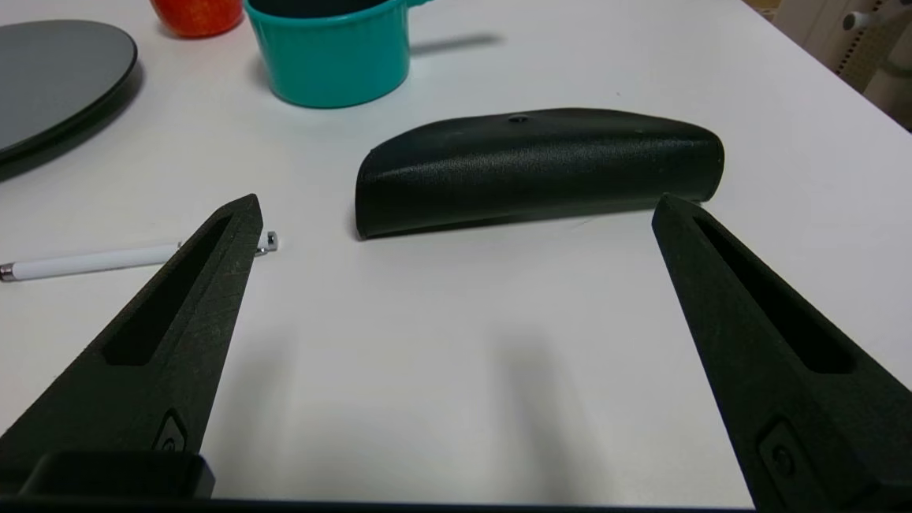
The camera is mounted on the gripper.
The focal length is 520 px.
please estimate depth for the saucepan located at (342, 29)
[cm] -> 31.1 centimetres
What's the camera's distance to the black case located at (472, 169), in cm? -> 23.7 centimetres
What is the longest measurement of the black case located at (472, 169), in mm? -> 174 millimetres
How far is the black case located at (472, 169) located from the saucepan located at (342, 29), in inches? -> 5.5 inches
